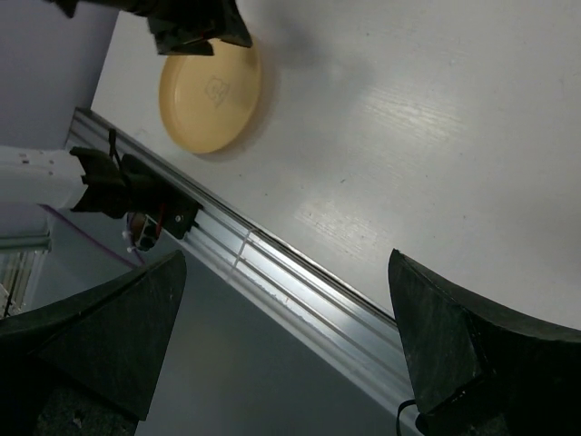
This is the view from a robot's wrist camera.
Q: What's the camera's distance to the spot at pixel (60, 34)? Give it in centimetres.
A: It's roughly 64.4 cm from the lens.
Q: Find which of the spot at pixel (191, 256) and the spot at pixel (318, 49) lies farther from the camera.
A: Farther: the spot at pixel (191, 256)
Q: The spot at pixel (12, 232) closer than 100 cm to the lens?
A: yes
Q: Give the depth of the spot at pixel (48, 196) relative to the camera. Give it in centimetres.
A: Depth: 43.1 cm.
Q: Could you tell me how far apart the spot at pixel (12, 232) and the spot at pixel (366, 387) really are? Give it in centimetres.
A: I get 75.8 cm.
